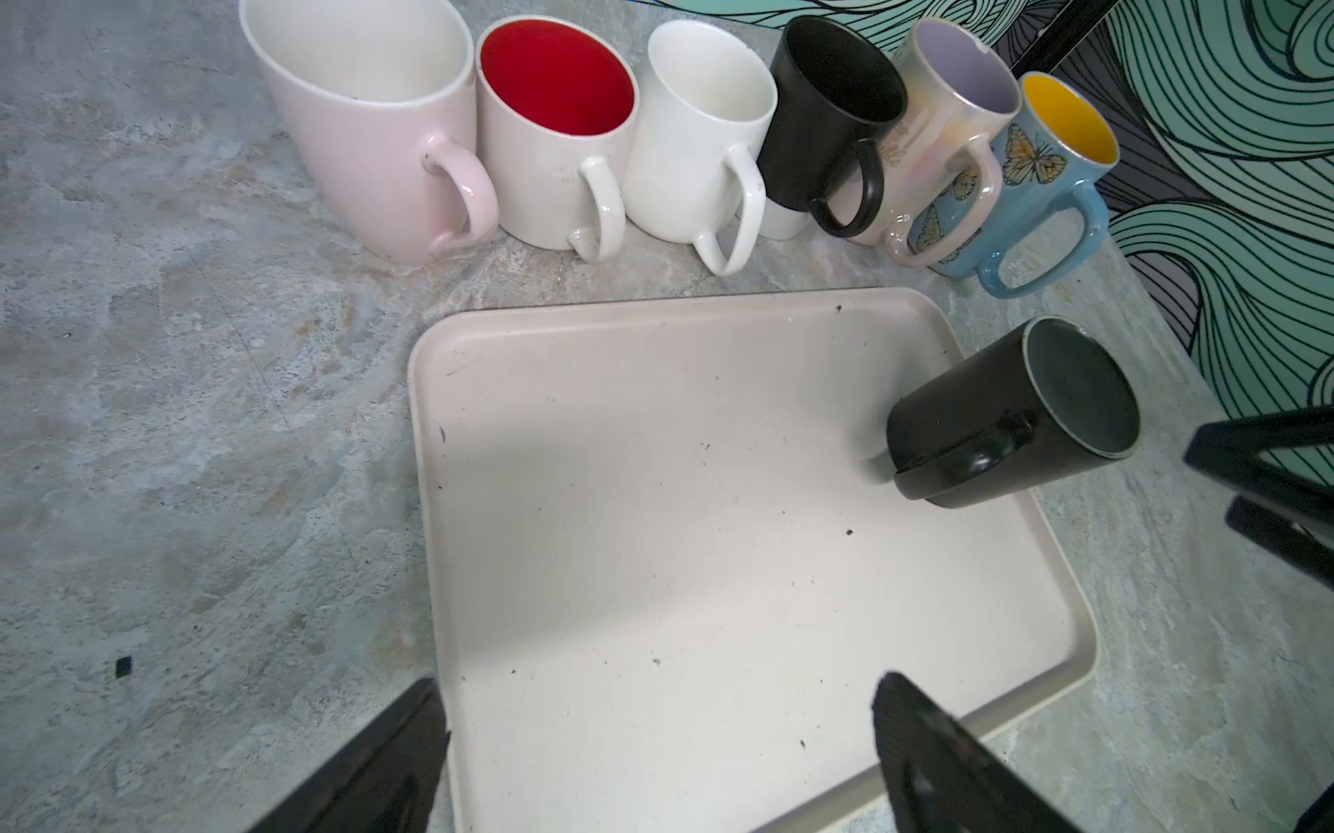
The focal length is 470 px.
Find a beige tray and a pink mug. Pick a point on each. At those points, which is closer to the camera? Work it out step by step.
Beige tray: at (650, 468), depth: about 26.1 cm
Pink mug: at (361, 123), depth: about 18.1 cm
Compare the depths: 18.1 < 26.1
Closer to the camera: pink mug
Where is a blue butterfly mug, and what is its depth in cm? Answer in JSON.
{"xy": [1039, 164], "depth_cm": 31.6}
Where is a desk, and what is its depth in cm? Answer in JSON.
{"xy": [179, 361], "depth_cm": 21.6}
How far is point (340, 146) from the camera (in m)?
0.189
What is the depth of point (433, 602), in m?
0.198
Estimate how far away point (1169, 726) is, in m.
0.304
